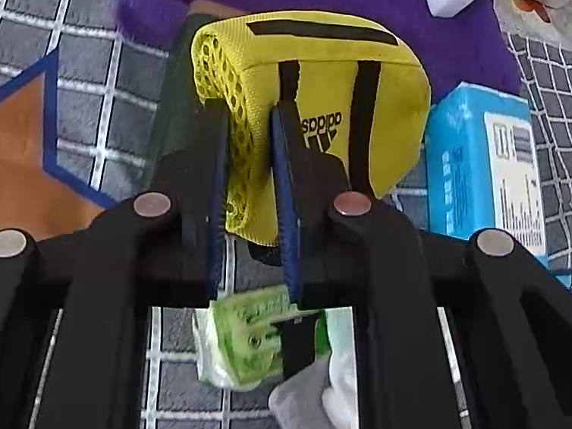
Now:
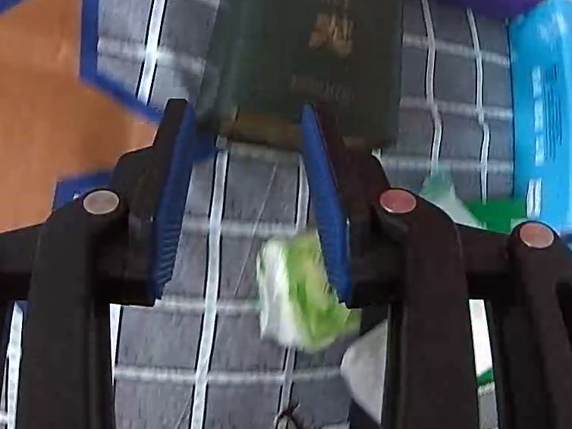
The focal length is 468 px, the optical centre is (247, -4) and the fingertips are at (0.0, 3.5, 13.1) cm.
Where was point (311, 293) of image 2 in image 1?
[236, 343]
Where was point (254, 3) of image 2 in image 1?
[189, 103]
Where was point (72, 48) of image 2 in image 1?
[36, 145]
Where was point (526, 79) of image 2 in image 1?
[437, 160]
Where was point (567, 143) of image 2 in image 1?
[473, 217]
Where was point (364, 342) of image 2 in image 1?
[288, 384]
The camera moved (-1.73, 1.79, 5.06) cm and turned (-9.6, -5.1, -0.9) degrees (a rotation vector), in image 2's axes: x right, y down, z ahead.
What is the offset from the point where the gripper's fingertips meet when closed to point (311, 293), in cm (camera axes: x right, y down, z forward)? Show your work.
In image 1: (236, 343)
Lens distortion: too large to triangulate
Depth ≈ 17.4 cm
Right of the camera ≈ 2.8 cm
Down from the camera ≈ 13.1 cm
From the fingertips = (right, down, depth) − fingertips = (2.8, 13.1, 17.4) − (0.0, 3.5, 13.1) = (2.8, 9.6, 4.3) cm
Between the fingers? no
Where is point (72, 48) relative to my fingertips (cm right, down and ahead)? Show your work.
In image 1: (36, 145)
Lens distortion: too large to triangulate
Depth ≈ 21.4 cm
Right of the camera ≈ -8.5 cm
Down from the camera ≈ 2.5 cm
From the fingertips = (right, down, depth) − fingertips = (-8.5, 2.5, 21.4) − (0.0, 3.5, 13.1) = (-8.5, -1.0, 8.3) cm
Between the fingers? no
